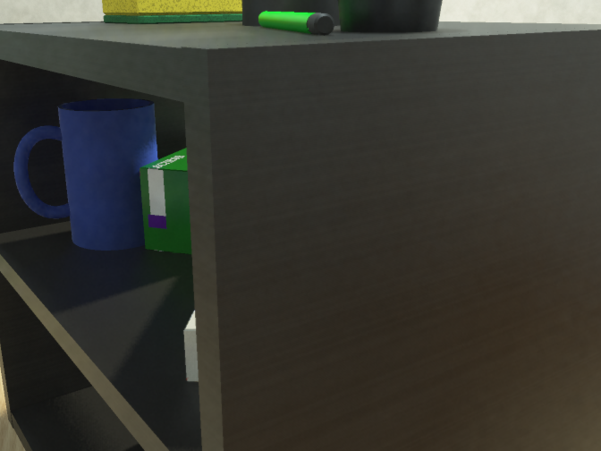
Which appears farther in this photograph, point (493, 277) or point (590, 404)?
point (590, 404)

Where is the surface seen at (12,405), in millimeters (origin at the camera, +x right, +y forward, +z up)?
(-258, 604, -161)

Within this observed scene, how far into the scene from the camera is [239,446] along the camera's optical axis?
24.4 centimetres

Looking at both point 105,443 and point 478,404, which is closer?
point 478,404

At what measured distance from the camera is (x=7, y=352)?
589mm

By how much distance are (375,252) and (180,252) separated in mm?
280

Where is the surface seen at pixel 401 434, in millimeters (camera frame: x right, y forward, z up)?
(43, 298, -90)

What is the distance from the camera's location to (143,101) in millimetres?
545

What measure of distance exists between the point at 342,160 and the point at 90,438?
0.430 meters

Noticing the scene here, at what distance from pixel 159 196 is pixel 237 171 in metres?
0.302

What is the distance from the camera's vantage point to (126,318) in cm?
40.9

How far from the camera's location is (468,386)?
0.318m

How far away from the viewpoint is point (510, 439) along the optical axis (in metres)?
0.352

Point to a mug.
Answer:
(97, 169)

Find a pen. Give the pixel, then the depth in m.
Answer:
(298, 21), 0.308 m

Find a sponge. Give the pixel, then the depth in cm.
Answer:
(171, 11), 49.9 cm

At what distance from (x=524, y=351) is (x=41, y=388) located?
452 mm

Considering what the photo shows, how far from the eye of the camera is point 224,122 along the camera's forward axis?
0.681 ft

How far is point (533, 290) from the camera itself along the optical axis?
1.083ft

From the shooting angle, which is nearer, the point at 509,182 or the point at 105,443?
the point at 509,182
